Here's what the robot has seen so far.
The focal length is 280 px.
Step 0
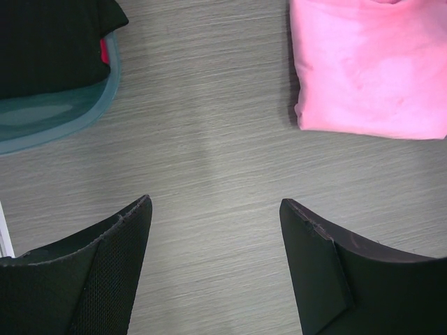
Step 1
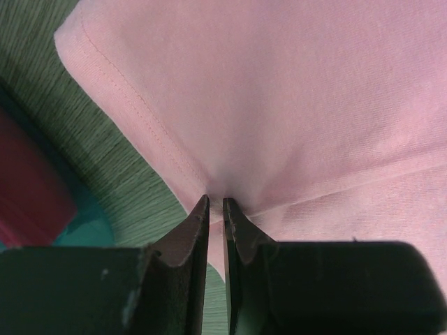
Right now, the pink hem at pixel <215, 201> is 10mm from the gripper tips.
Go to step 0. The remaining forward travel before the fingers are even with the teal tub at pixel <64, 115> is 204mm.
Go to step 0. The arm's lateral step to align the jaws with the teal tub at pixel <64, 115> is 206mm left.
